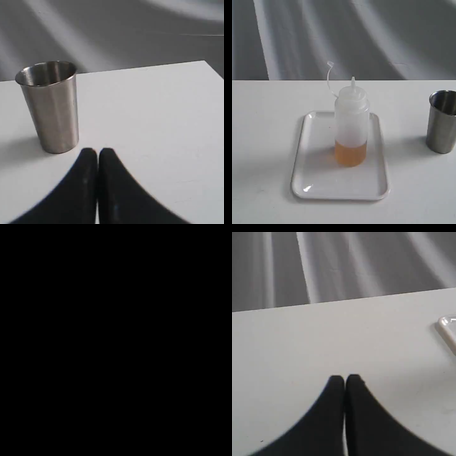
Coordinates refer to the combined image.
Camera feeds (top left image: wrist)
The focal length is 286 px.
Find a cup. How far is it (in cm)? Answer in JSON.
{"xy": [51, 105], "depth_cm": 40.0}
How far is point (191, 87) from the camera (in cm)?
62.4
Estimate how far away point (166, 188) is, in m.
0.366
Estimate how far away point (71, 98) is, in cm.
41.4
